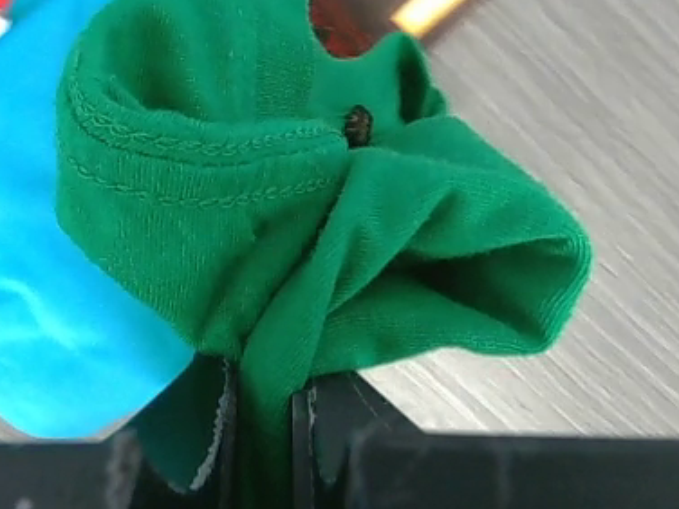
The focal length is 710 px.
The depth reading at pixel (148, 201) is 11 cm.
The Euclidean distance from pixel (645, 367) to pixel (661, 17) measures 19 cm.
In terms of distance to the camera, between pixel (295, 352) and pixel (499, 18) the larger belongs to pixel (499, 18).
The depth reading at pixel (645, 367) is 42 cm.
